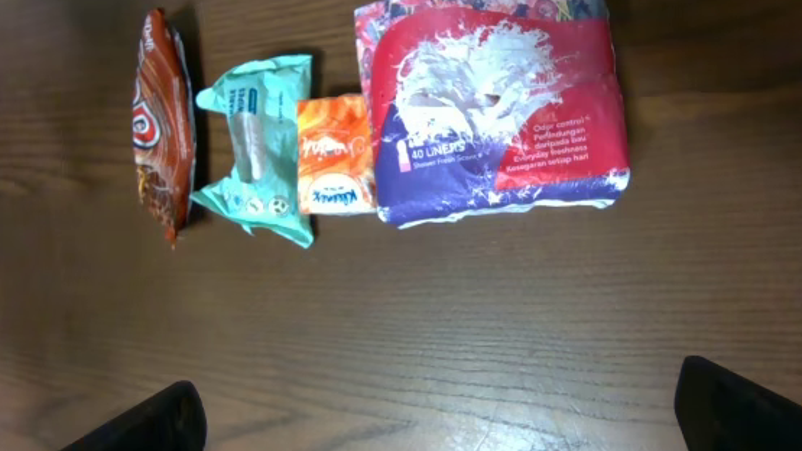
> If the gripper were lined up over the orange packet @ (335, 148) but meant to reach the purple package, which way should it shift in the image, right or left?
right
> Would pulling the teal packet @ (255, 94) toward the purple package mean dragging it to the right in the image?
yes
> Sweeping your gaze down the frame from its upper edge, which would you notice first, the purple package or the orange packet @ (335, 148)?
the purple package
